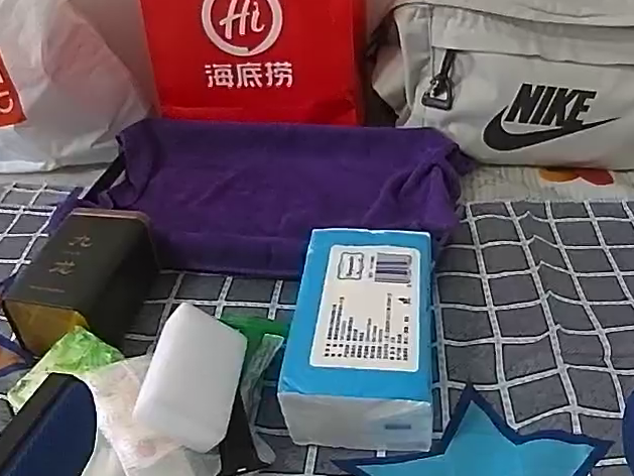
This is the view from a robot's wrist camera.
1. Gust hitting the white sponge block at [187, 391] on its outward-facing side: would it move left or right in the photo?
right
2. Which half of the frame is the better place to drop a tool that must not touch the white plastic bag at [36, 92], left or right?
right
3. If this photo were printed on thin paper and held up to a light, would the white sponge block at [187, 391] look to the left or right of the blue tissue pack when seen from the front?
left
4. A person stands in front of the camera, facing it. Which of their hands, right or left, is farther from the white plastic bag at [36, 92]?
left
